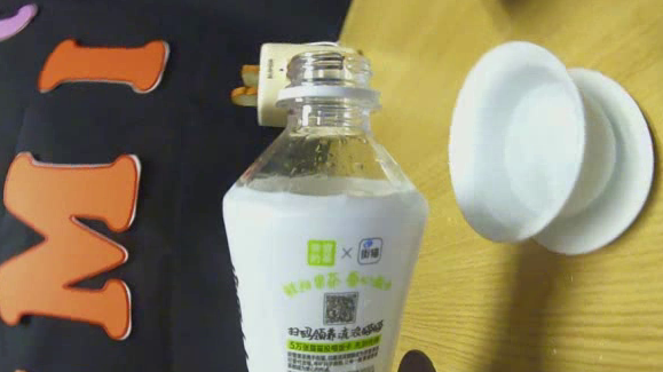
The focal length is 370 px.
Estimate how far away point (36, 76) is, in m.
0.605
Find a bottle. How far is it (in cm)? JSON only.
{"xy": [322, 205], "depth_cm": 8.0}
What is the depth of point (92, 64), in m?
0.634
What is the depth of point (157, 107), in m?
0.662
